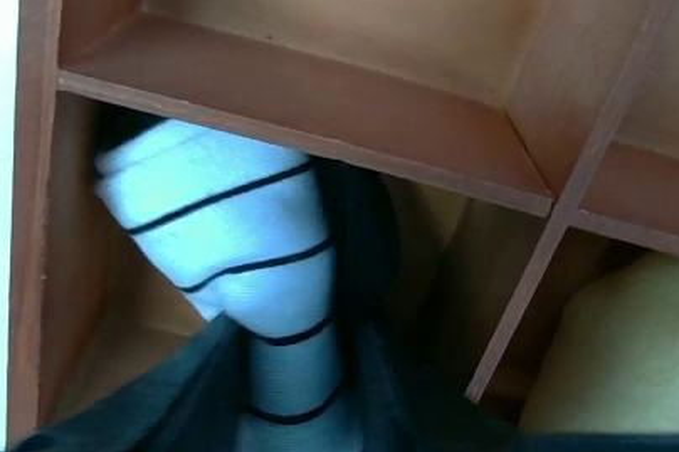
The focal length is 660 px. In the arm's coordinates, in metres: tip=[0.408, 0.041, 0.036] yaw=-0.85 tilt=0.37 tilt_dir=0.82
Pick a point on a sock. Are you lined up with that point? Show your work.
Sock: at (217, 205)
Going straight down, the gripper lands at: (299, 317)
Gap right in the picture ≈ -0.013 m
Gap up in the picture ≈ 0.035 m
Picture right, in the arm's axes = (cos(yaw), sin(yaw)) = (cos(-0.85), sin(-0.85)) = (0.660, -0.751)
Picture up, in the arm's axes = (-sin(yaw), cos(yaw)) = (0.751, 0.660)
Move = gap right * picture right + gap up * picture up = -0.013 * (0.660, -0.751) + 0.035 * (0.751, 0.660) = (0.018, 0.033) m
New position = tip + move = (0.408, 0.041) + (0.018, 0.033) = (0.426, 0.074) m
Distance to move = sqrt(0.018^2 + 0.033^2) = 0.038 m
Lined up (within 0.02 m)? 0.038 >= 0.02, so no
